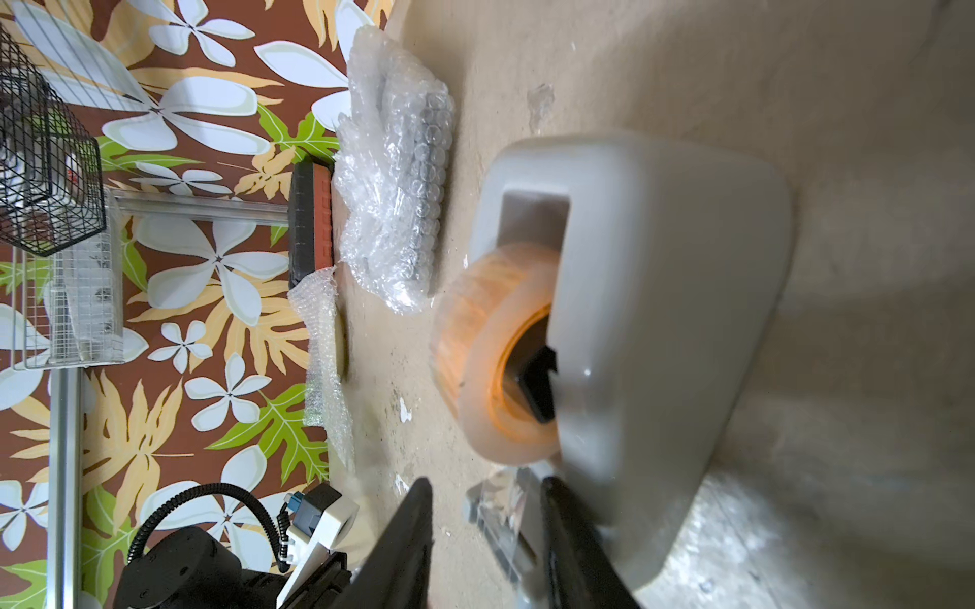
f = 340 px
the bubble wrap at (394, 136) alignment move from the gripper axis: left by 0.052 m / up by 0.081 m
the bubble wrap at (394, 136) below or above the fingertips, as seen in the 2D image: above
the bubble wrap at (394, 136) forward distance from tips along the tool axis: 0.145 m
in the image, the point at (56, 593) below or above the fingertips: below
